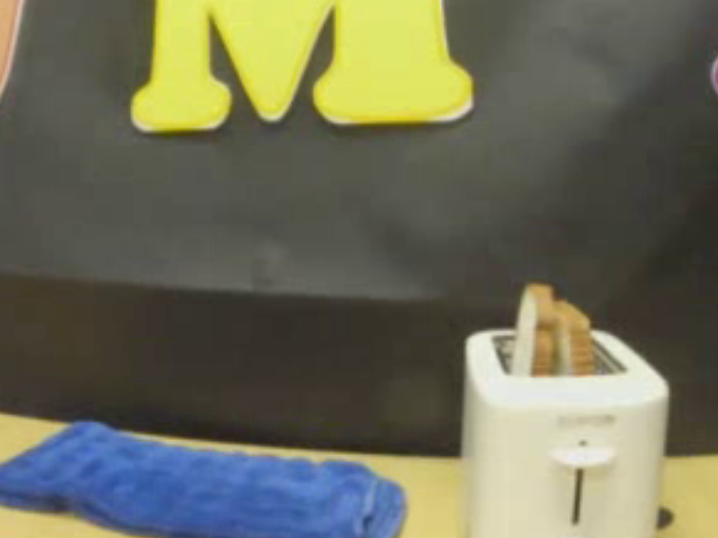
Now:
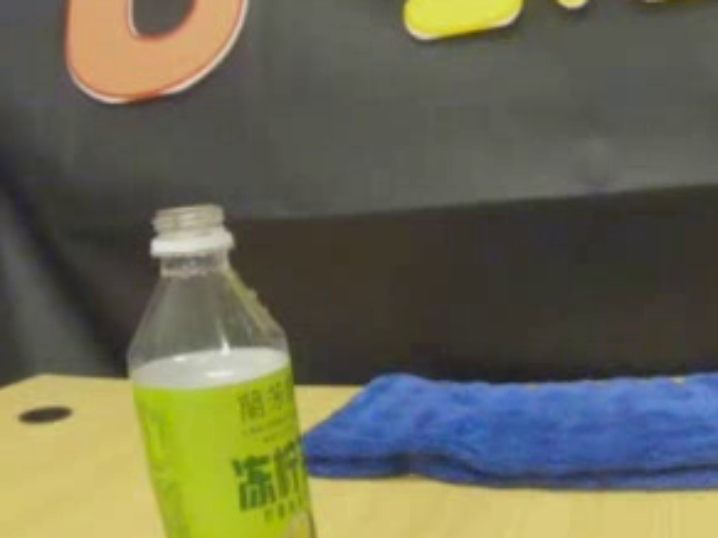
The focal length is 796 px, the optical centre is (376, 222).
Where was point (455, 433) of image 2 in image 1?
[107, 484]
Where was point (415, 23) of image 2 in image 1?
[139, 115]
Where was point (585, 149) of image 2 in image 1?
[257, 249]
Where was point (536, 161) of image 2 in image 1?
[216, 254]
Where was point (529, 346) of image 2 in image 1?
[200, 410]
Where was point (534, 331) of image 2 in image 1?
[204, 398]
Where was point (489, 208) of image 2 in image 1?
[174, 289]
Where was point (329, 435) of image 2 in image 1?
[8, 472]
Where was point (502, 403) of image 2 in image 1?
[155, 462]
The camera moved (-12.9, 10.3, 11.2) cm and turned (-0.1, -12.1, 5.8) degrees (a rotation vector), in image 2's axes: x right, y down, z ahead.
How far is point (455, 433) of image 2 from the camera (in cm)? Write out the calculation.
Match in image 1: (107, 484)
Lens distortion: too large to triangulate
Estimated depth: about 55.5 cm
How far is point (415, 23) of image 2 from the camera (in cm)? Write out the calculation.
Match in image 1: (139, 115)
Lens distortion: too large to triangulate
Estimated depth: about 74.9 cm
